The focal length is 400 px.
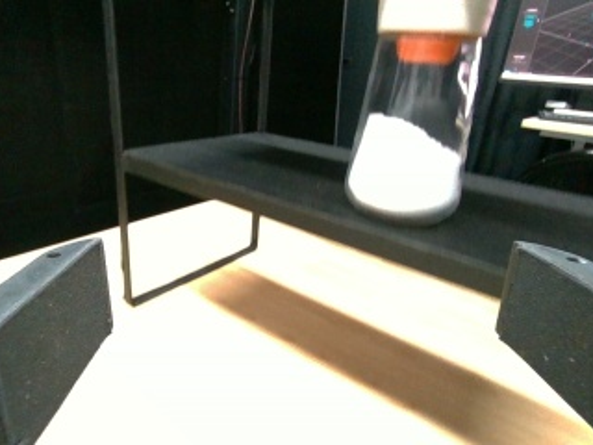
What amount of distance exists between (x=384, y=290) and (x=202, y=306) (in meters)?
0.224

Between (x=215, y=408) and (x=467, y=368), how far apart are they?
0.238 meters

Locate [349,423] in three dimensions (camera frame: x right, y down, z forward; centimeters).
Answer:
(4.0, 15.5, 31.4)

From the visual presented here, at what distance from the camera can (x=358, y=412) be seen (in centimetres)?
32.6

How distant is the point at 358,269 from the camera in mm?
557

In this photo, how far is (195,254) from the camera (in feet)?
1.784

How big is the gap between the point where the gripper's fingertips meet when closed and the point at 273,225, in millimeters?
560

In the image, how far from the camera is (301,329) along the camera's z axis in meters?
0.421

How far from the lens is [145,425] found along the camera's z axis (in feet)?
0.952

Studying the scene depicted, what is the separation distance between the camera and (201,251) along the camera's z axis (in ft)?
1.827

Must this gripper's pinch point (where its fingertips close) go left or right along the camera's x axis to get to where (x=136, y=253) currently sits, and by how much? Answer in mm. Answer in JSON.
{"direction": "left", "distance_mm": 217}

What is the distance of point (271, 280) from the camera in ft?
1.655

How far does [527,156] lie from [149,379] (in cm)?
194.0

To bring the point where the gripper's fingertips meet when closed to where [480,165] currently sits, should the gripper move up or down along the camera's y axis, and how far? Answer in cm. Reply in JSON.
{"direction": "up", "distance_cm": 27.2}

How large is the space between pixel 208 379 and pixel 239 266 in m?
0.204

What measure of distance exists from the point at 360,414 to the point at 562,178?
1.784 ft

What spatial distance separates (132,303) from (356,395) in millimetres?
247

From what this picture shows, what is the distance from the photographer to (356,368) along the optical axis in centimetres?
37.5

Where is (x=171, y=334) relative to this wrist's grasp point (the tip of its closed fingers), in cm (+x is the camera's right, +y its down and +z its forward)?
(-12.4, 10.4, 27.6)

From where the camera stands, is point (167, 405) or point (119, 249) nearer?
point (167, 405)

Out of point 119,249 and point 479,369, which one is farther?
point 119,249

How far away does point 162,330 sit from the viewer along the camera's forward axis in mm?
391

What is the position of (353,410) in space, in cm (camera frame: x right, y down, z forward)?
(4.5, 15.1, 32.6)

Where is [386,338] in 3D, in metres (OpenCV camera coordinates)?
(0.091, 0.119, 0.421)

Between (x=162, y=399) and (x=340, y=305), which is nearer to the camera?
(x=162, y=399)
